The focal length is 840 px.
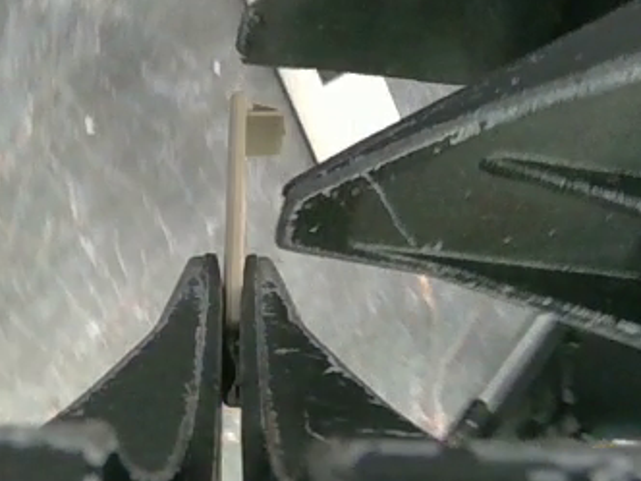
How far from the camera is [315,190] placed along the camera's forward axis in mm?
136

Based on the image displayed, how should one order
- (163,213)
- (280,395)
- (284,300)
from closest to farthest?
(280,395), (284,300), (163,213)

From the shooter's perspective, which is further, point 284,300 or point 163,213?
point 163,213

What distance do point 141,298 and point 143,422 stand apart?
244mm

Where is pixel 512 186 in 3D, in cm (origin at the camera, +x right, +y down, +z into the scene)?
(3.1, -0.9, 13.9)

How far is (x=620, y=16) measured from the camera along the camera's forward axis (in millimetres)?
128

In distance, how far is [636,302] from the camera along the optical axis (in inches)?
6.04

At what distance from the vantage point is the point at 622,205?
0.141 meters

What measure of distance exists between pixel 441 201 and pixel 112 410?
71mm

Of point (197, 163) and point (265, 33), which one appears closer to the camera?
point (265, 33)

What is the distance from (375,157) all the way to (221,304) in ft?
0.111

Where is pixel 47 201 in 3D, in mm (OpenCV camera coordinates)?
(-100, -14, 297)

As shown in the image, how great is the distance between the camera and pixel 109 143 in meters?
0.318

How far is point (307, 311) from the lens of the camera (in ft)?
1.254

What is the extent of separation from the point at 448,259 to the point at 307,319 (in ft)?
0.781

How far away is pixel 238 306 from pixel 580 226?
0.061m

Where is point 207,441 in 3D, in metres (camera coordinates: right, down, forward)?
(-0.011, 0.018, 0.078)

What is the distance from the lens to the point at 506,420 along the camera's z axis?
46.2 centimetres

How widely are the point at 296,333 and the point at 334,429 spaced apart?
32mm

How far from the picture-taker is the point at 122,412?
0.278ft

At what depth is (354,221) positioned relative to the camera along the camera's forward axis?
14.0 cm

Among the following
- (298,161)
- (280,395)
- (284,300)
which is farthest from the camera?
(298,161)
